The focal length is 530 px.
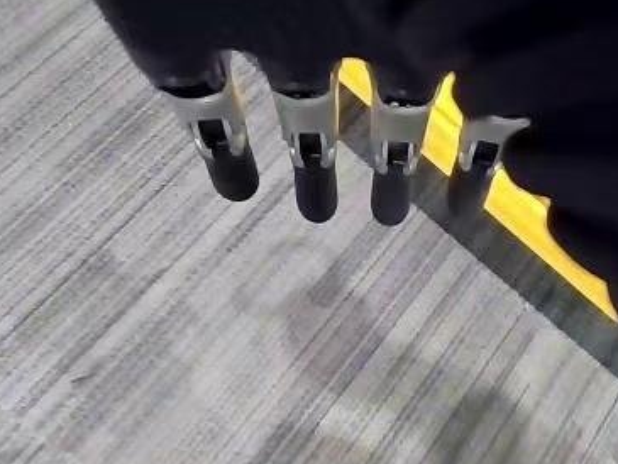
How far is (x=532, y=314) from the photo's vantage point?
2.191 feet

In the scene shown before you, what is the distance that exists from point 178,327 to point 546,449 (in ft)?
1.57

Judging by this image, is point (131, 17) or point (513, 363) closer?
point (131, 17)

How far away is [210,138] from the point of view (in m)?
0.15

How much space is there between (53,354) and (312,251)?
1.009 ft

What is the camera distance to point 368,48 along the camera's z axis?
7.9 cm

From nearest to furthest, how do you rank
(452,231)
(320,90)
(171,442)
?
(320,90), (171,442), (452,231)

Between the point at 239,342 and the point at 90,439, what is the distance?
0.18 meters

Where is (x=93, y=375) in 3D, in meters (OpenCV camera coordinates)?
(-0.234, 0.158, 0.595)

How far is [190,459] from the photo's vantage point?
22.49 inches

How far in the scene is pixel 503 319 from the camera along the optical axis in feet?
2.17

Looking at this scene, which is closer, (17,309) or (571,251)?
(571,251)

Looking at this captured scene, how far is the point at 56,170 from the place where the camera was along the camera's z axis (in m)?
0.67

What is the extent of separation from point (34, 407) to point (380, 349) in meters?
0.38

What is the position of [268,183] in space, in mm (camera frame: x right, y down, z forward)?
(-50, -58, 688)

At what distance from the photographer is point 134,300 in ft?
2.06

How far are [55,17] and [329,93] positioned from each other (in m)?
0.70

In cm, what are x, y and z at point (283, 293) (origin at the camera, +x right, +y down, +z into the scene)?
(-3.2, 7.5, 64.4)

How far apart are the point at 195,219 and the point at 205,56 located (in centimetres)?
58.1

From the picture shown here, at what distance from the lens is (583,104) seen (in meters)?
0.06

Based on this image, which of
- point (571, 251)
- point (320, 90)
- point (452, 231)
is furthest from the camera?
point (452, 231)

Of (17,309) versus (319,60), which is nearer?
(319,60)

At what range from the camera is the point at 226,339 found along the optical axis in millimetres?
620
